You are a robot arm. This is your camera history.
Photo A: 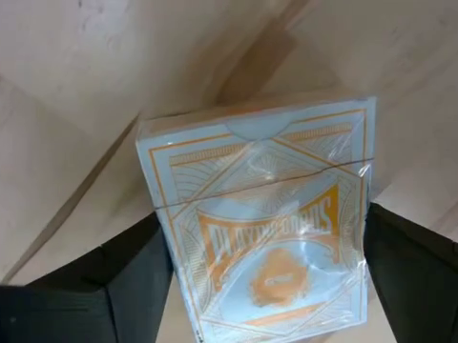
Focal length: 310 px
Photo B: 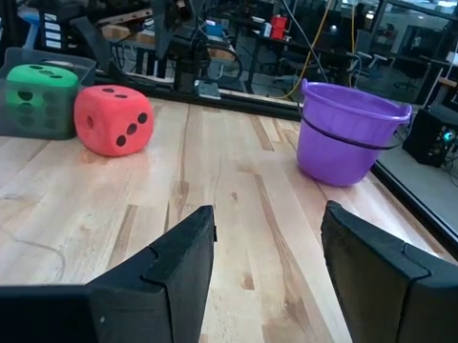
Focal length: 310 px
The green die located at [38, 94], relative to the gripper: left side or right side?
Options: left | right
left

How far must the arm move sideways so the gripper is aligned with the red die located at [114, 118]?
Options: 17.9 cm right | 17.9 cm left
17.9 cm left

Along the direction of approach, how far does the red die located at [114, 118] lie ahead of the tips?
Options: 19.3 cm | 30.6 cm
30.6 cm

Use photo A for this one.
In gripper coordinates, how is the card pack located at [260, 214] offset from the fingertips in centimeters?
0.6 cm left; 1.7 cm up; 2.7 cm back.

